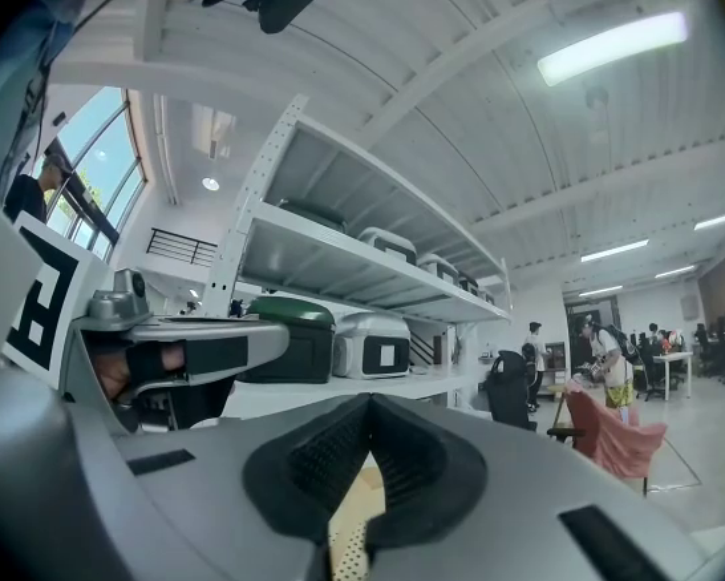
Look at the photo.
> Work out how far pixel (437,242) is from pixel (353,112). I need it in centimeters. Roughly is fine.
125 cm
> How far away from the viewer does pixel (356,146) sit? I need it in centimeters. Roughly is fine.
67 cm
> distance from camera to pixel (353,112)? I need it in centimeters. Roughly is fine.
130 cm
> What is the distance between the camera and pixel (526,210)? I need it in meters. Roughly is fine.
1.89 m
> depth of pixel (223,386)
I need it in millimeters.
132 mm
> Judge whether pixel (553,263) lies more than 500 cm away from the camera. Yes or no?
no
